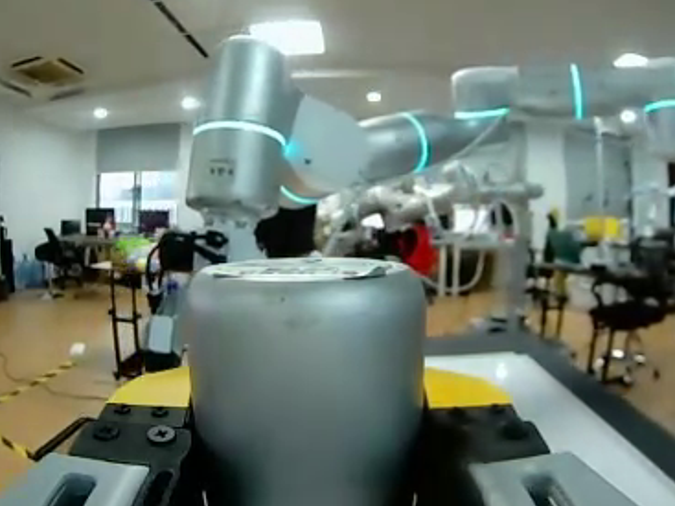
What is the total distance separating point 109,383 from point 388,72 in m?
3.850

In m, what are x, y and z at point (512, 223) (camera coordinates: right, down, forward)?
(1.092, -0.158, 2.262)

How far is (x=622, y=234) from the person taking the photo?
400.9 cm

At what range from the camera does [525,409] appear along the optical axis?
0.483 metres

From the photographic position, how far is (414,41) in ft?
10.240

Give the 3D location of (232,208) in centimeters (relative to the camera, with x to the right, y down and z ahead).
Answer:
(-9.8, -4.0, 35.4)

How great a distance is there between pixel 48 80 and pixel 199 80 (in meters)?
1.814

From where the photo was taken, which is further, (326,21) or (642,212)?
(642,212)

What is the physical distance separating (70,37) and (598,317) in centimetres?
449.7

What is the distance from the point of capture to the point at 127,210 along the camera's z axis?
492.2 cm

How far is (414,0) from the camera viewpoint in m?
2.427

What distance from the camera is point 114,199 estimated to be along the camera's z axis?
4.923 meters

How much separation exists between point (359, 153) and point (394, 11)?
279.1 centimetres

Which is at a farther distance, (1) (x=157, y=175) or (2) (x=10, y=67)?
(1) (x=157, y=175)

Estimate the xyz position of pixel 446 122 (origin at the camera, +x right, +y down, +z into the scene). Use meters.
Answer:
(0.164, -0.190, 0.542)

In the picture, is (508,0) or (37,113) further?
(37,113)

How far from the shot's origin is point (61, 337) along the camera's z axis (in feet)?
8.600

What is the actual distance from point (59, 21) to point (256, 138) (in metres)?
3.176

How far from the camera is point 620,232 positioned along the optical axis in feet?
13.113

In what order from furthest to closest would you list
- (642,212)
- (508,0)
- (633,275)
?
(642,212), (508,0), (633,275)

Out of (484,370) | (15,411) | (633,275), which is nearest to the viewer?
(484,370)

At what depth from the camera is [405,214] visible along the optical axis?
174.8cm

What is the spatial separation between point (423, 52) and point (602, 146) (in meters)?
2.680
